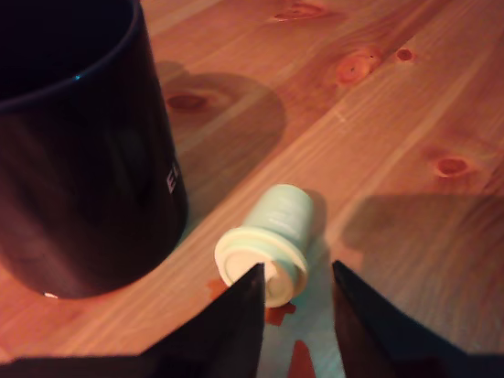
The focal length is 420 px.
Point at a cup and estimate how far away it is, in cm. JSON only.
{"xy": [272, 235], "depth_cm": 13.9}
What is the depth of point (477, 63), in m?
0.277
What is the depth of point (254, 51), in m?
0.281
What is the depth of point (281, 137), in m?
0.229
